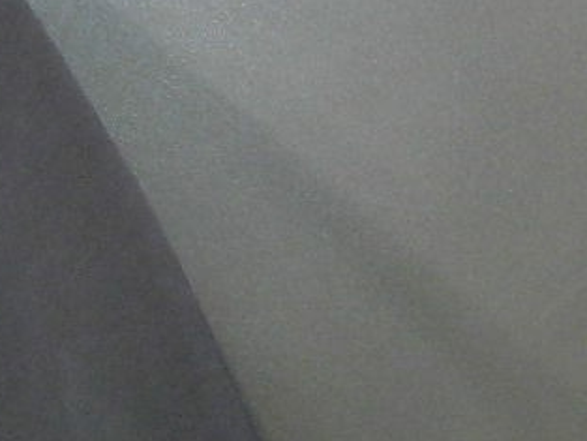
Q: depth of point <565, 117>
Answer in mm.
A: 245
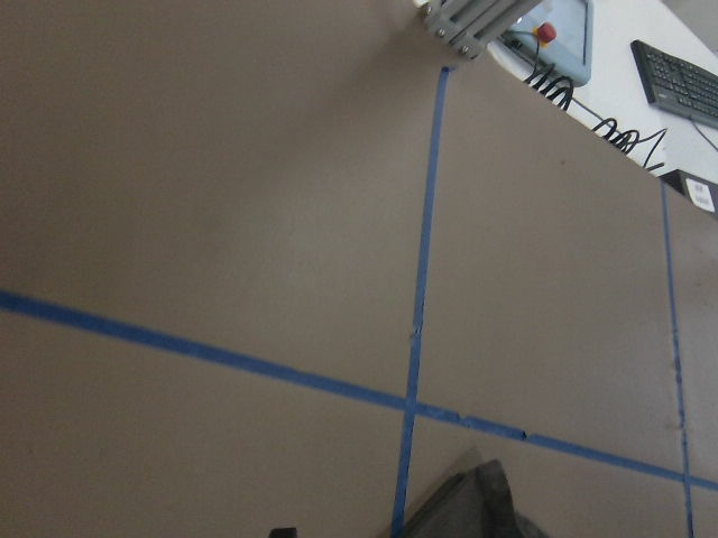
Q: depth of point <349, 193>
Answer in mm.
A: 417
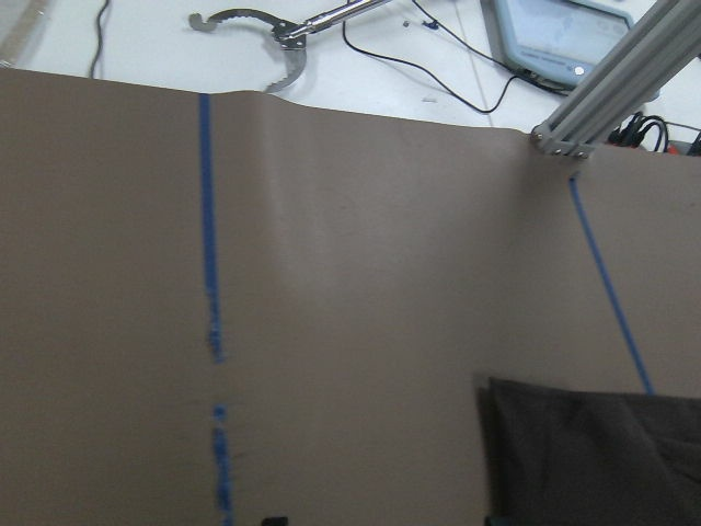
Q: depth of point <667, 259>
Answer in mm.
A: 574
